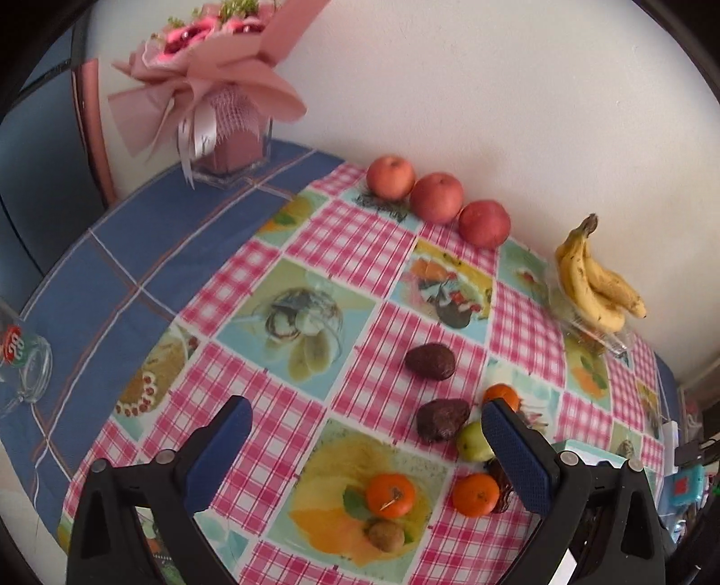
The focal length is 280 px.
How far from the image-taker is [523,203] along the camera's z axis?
35.3 centimetres

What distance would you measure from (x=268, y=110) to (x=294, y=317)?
204 millimetres

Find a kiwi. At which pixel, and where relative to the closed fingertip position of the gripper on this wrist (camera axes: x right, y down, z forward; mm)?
(386,534), offset (15, 113, 14)

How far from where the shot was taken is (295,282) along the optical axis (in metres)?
0.26

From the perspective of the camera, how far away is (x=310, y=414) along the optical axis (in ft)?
0.66

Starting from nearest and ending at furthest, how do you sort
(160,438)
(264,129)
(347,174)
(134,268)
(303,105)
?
1. (160,438)
2. (303,105)
3. (134,268)
4. (264,129)
5. (347,174)

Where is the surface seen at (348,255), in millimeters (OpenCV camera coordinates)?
(-18, -66, 291)

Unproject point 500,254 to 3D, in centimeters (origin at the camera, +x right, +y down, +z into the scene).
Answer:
(20.2, -9.2, 36.7)

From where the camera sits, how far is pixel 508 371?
25.4cm

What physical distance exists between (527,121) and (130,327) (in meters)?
0.54

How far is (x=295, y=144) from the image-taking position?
1.401ft

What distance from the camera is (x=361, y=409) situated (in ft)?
0.69

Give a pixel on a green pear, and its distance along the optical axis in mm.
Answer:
(472, 443), 183 mm

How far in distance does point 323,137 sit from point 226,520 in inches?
20.82

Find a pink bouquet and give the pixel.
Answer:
(217, 89)

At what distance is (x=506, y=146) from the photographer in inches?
11.94

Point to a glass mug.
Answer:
(23, 364)

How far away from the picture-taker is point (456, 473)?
0.20m

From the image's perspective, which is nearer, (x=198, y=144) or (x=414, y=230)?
(x=198, y=144)

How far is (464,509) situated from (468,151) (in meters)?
0.43

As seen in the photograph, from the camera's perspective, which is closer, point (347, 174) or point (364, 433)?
point (364, 433)
